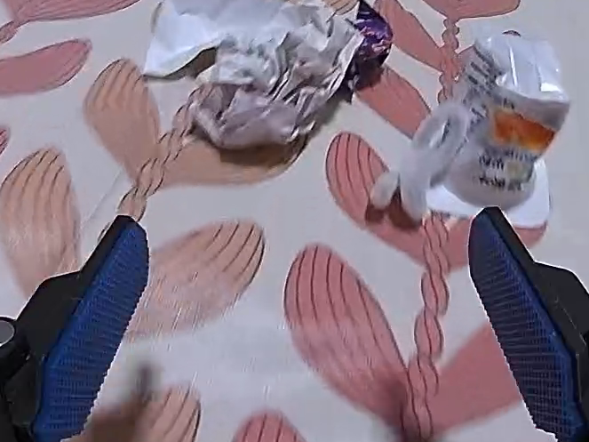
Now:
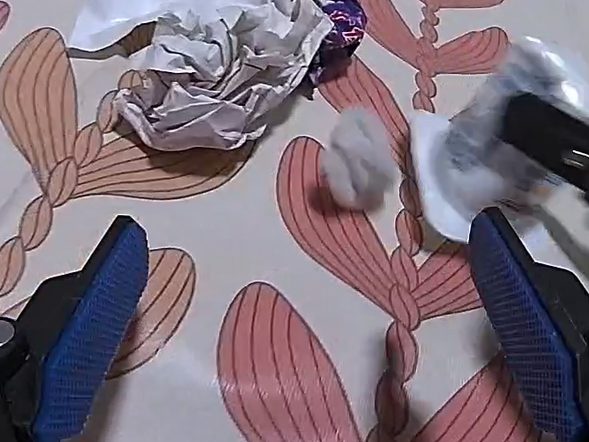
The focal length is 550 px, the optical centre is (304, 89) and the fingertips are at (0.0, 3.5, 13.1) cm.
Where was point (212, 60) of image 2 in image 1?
[266, 72]
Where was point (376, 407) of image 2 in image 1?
[415, 338]
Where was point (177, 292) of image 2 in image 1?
[249, 255]
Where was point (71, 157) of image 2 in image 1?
[156, 159]
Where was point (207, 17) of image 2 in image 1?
[258, 39]
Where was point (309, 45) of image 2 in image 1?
[344, 56]
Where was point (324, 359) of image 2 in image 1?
[372, 302]
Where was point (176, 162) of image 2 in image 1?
[242, 156]
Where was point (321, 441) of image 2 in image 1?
[371, 367]
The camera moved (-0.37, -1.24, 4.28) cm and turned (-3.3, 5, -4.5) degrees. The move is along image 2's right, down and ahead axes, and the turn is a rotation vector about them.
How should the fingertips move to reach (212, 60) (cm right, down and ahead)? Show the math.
Same point in image 1: (266, 72)
Lens distortion: small
With the camera's turn undone = (266, 72) rotated by (3.3, -5, 4.5) degrees = (220, 35)
Disparity in y = 35 − 60 = -25 px
Pixels from centre = 35 − 89 = -54 px
Depth = (focal length × move down − pixels from centre × move ahead) ÷ disparity = (550 × (-1.24) − (-54) × 4.28) ÷ (-25) = (-682 − (-231.12)) ÷ (-25) = -450.88 ÷ (-25) = 18.0 cm
Right of the camera = (x − centre x) × depth ÷ focal length = (212 − 304) × 18.0 ÷ 550 = -3.0 cm
Down from the camera = (y − centre y) × depth ÷ focal length = (60 − 89) × 18.0 ÷ 550 = -0.9 cm
From the fingertips = (right, down, depth) − fingertips = (-3.0, -0.9, 18.0) − (0.0, 3.5, 13.1) = (-3.0, -4.4, 4.9) cm
Would closing now pinch that exact spot? no
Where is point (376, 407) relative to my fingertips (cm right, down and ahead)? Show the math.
Same point in image 1: (415, 338)
Lens distortion: too large to triangulate
Depth by eye ≈ 13.4 cm
Right of the camera ≈ 2.0 cm
Down from the camera ≈ 8.9 cm
From the fingertips = (right, down, depth) − fingertips = (2.0, 8.9, 13.4) − (0.0, 3.5, 13.1) = (2.0, 5.4, 0.3) cm
Would closing now pinch that exact spot? no
